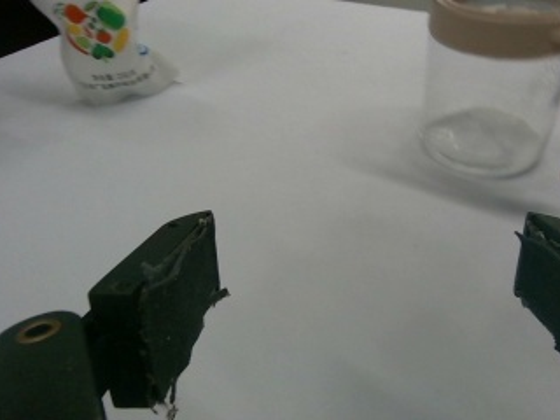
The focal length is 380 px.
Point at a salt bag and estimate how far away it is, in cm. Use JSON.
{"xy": [116, 70], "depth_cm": 30.3}
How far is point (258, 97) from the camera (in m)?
0.319
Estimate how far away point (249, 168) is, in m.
0.254
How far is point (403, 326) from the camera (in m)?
0.170
